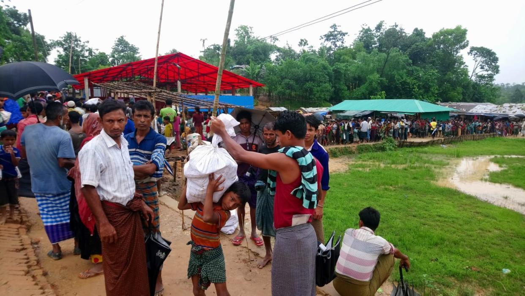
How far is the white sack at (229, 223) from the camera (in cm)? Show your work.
Opposite edges: (236, 209), (224, 234)
Actual size ≈ 42.3 cm
Size in pixels = √((236 - 224)² + (234 - 209)²) = 28 px
Focal length ≈ 290 px
Distance from the camera = focal length × actual size / size in pixels = 290 × 42.3 / 28 = 438.1 cm
